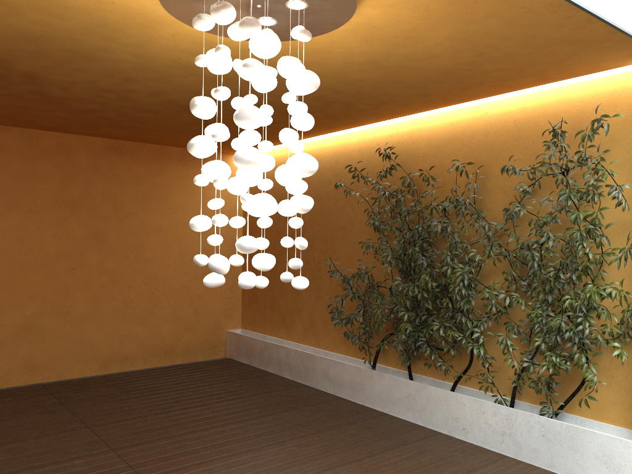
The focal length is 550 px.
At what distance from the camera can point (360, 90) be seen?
4.60 m

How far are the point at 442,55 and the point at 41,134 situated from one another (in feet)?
16.3

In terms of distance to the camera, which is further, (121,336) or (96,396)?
(121,336)

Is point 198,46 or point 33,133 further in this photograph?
point 33,133

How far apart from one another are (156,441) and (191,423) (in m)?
0.51

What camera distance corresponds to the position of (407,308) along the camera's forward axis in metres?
5.40

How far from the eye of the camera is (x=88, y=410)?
17.9 ft

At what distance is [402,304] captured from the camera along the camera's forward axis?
16.3 feet

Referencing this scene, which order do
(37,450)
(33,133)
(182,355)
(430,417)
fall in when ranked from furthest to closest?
(182,355) → (33,133) → (430,417) → (37,450)

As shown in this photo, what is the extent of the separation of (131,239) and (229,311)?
181cm

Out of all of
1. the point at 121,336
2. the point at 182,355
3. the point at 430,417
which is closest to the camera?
the point at 430,417

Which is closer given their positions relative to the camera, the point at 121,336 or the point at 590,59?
the point at 590,59

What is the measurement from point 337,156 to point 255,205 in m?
4.02

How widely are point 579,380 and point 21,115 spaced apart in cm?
585

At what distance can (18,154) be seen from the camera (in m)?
6.34

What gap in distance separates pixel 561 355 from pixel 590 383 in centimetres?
31

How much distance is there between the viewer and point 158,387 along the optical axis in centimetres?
634

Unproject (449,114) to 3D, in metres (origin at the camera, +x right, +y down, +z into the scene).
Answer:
(1.28, -1.18, 5.25)

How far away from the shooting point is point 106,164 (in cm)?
697

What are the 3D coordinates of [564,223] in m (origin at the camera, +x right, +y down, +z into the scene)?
(1.97, -0.11, 4.35)

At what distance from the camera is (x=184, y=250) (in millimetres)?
7632

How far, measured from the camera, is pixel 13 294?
20.7 feet

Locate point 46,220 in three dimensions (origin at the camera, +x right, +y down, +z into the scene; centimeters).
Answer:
(-322, -20, 653)
